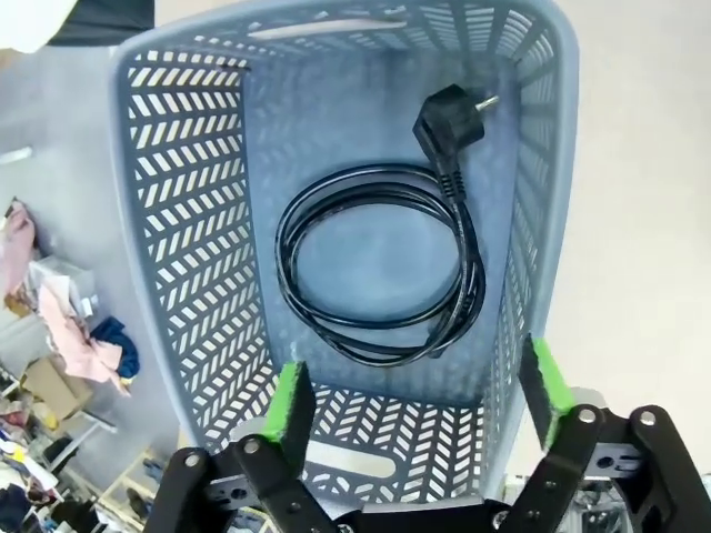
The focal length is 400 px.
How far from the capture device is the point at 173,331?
9.88 inches

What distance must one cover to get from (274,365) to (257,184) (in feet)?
0.569

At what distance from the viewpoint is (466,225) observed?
25.6cm

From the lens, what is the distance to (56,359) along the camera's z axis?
219.3cm

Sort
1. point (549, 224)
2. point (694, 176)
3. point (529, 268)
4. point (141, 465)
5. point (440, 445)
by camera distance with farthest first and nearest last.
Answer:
point (141, 465)
point (440, 445)
point (694, 176)
point (529, 268)
point (549, 224)

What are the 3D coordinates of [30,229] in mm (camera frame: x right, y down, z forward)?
(-1961, -260, 1842)

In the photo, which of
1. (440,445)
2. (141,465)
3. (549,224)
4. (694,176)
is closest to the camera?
(549,224)

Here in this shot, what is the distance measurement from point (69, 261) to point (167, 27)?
230.3 centimetres

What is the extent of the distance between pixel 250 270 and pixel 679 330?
1.172 ft

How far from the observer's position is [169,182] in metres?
0.229

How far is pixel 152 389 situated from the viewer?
2029mm

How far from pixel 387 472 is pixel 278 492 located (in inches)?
8.86

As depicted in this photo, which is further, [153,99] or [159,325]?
[159,325]

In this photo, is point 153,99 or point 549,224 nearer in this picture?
point 549,224

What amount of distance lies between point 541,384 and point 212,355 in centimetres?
24.9

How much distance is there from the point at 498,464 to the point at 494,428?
2.7 centimetres

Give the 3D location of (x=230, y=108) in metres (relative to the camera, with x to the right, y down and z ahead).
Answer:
(-0.092, -0.120, 0.268)

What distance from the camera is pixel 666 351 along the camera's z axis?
9.98 inches

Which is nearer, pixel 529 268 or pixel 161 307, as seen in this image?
pixel 529 268

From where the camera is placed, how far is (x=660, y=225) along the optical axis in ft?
0.735

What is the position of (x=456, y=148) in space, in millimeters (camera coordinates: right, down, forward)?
(57, -72, 221)

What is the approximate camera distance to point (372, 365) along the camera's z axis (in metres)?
0.322

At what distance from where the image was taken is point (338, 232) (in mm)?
301
